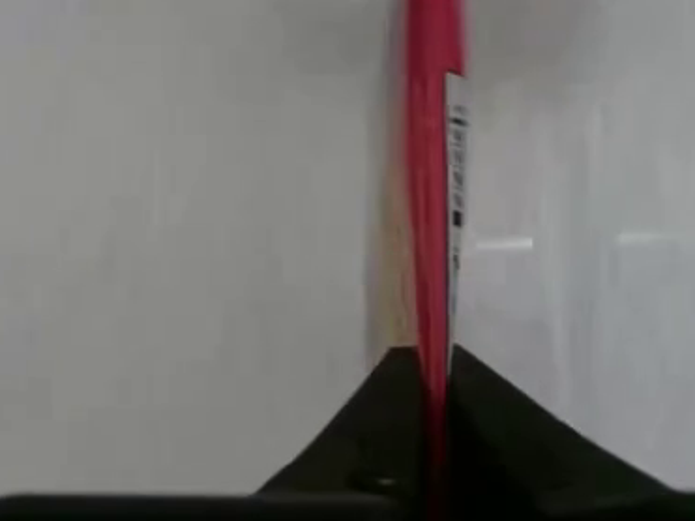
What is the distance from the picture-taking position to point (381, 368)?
94 millimetres

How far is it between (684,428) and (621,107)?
121 mm

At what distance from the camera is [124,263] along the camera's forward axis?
0.249m

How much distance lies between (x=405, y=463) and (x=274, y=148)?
0.195 m

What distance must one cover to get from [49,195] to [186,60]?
3.16 inches

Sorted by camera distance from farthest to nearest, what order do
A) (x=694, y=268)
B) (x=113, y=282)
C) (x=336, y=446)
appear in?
(x=113, y=282) → (x=694, y=268) → (x=336, y=446)

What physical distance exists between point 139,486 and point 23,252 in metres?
0.108

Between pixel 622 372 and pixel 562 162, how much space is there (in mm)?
82

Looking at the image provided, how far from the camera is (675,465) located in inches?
8.55

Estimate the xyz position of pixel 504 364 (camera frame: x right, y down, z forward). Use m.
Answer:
(0.059, 0.039, 0.228)

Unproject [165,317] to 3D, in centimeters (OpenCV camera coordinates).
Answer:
(-7.3, 2.3, 24.5)

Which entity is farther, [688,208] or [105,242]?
[105,242]

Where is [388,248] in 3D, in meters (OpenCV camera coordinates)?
(0.016, -0.005, 0.236)

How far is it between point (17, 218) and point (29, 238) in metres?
0.010

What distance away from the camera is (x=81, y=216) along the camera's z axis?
9.94 inches

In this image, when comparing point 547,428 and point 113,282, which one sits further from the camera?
point 113,282

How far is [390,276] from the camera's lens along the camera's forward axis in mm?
235

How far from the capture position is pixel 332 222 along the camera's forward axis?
240mm

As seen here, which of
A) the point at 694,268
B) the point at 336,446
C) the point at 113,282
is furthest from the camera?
the point at 113,282

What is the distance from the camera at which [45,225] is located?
0.254m

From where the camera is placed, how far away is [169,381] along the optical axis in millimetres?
243

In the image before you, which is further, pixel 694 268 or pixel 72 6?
pixel 72 6

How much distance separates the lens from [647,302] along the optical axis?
22.3 centimetres
